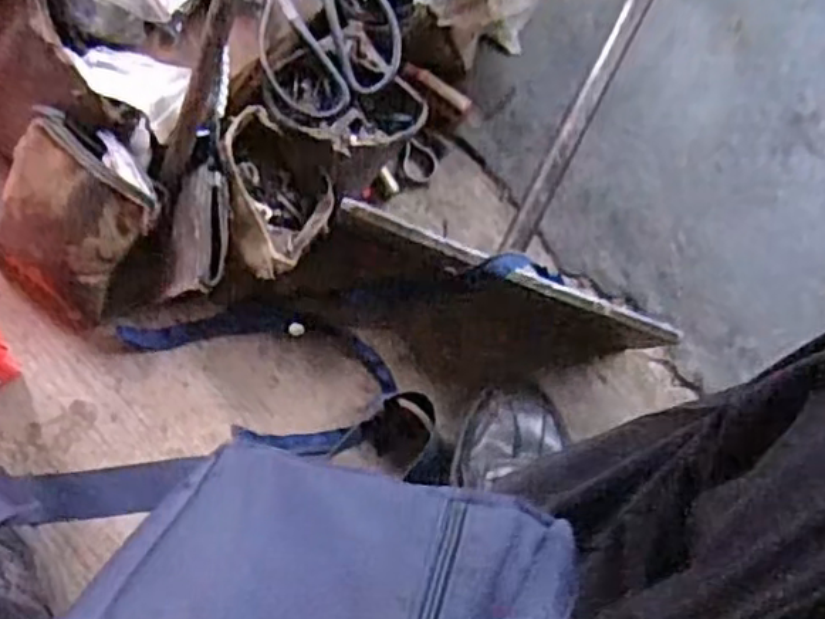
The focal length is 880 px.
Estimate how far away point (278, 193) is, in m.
0.610
